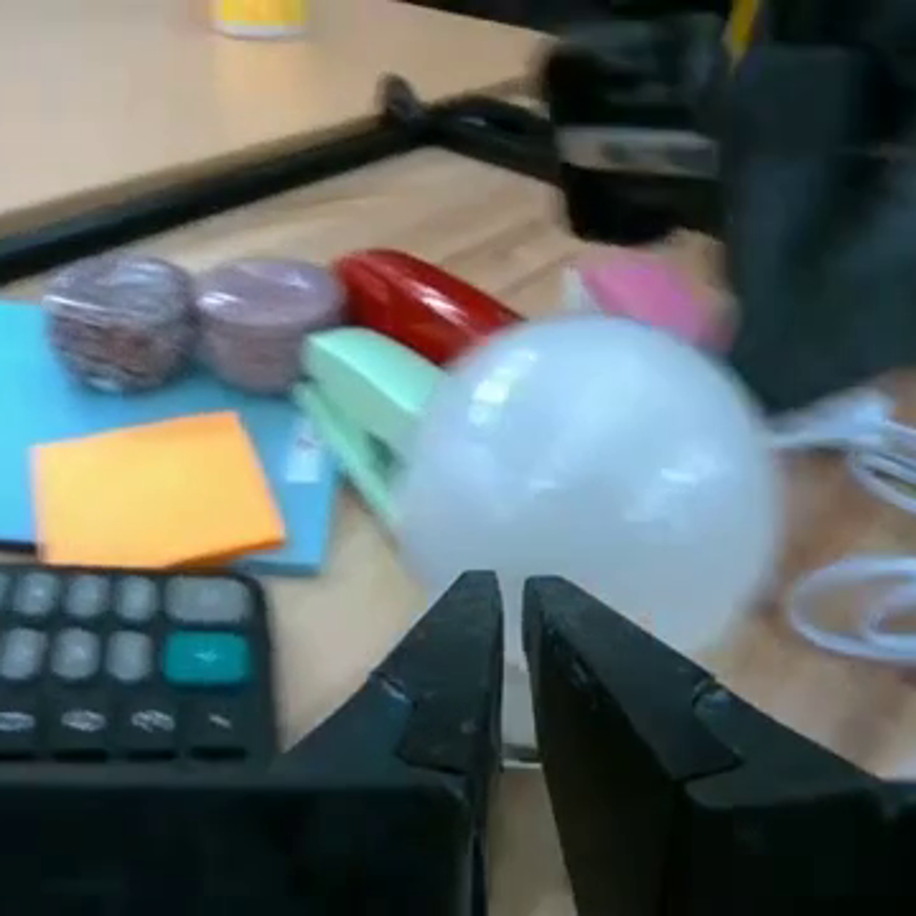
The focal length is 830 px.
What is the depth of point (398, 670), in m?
0.076
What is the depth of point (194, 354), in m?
0.347
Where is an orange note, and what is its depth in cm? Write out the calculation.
Position in the image: (156, 499)
Edges: (36, 520), (266, 478)
Apparent span = √((266 - 36)² + (520 - 478)²) = 234 px
Actual span ≈ 7.7 cm
Distance = focal length · actual span / apparent span = 830 · 7.7 / 234 = 27.3 cm
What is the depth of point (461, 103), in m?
0.667
